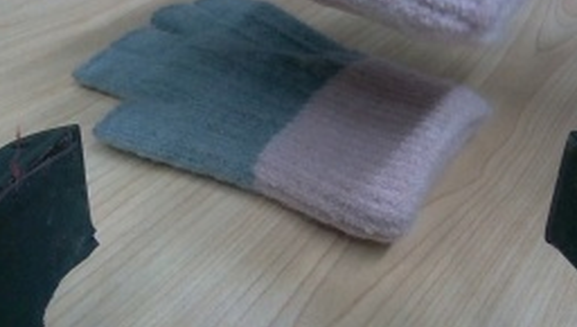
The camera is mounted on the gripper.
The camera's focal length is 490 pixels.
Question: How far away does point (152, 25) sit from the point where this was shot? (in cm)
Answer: 23.5

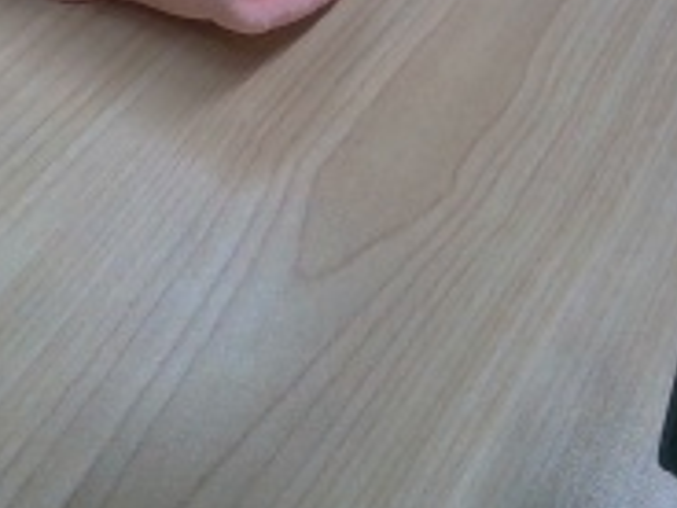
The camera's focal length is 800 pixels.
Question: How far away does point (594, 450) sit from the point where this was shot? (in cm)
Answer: 12.0

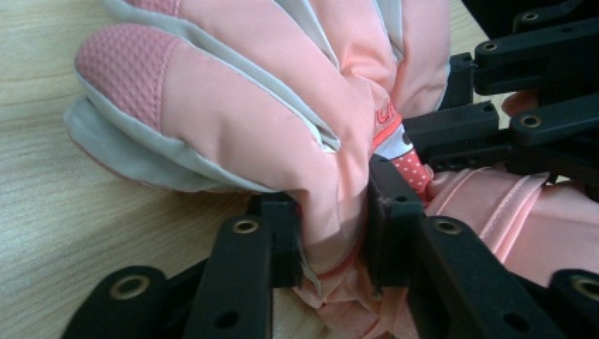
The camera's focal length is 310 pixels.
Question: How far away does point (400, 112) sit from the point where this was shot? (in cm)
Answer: 9.4

